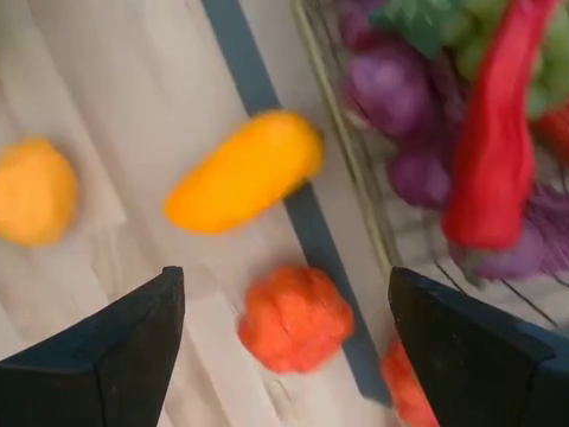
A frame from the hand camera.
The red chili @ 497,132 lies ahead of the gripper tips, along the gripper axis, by 74 millimetres.
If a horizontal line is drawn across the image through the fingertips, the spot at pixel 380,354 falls below it.
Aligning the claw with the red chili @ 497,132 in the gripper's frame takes 96 millimetres right and 32 millimetres up.
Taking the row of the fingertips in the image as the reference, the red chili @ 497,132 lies above it.
